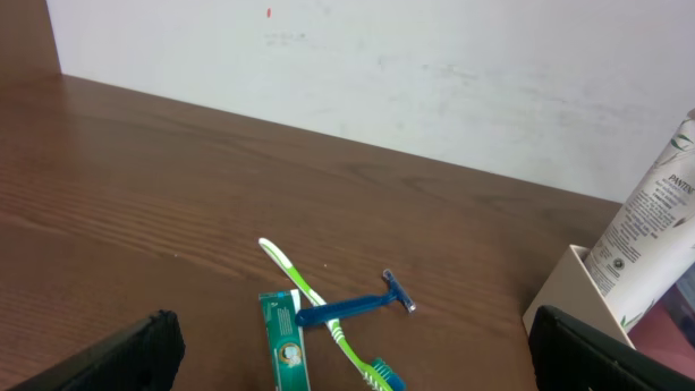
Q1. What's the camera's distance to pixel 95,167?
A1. 16.6 in

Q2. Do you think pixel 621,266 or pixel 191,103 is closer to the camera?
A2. Pixel 621,266

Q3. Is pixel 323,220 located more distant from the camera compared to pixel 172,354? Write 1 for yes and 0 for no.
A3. 1

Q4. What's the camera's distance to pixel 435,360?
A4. 11.3 in

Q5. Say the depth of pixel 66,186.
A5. 15.1 in

